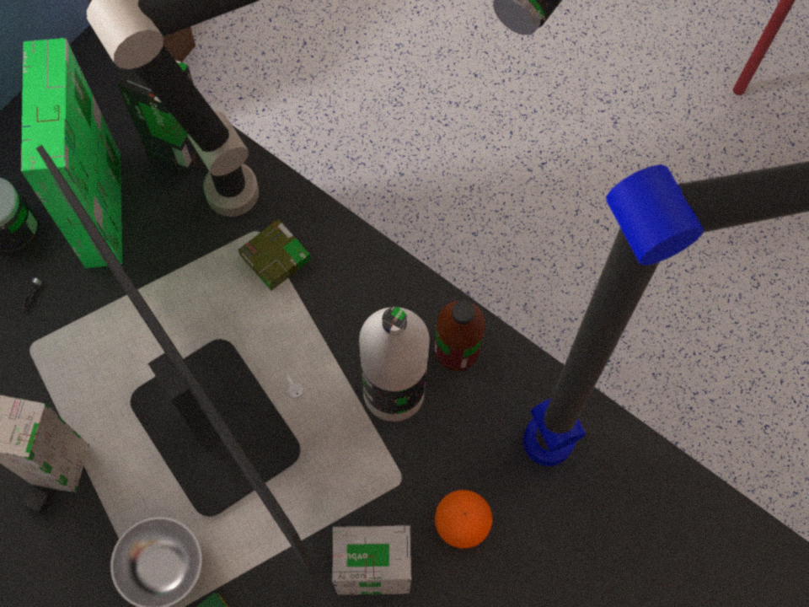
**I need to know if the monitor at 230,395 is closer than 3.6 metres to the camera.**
Yes.

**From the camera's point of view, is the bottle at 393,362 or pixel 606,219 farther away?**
Pixel 606,219.

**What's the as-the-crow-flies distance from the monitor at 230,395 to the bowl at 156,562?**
About 0.25 metres.

